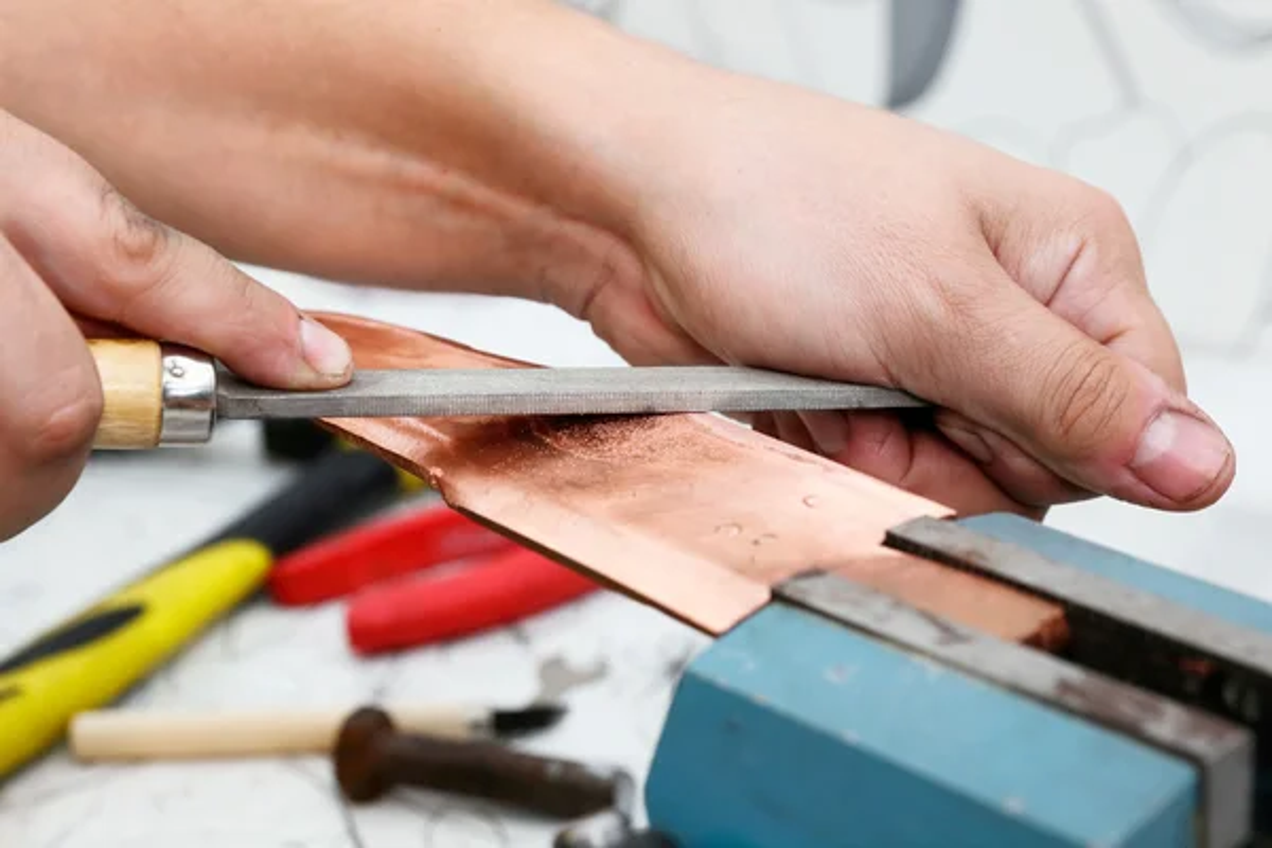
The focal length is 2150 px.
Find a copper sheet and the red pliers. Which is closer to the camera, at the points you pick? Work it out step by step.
Copper sheet: pixel (675, 499), depth ≈ 38.8 cm
Red pliers: pixel (422, 581), depth ≈ 55.6 cm
Depths: 38.8 < 55.6
Closer to the camera: copper sheet
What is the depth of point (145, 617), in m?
0.53
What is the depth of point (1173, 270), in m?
0.64
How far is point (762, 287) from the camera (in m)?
0.48
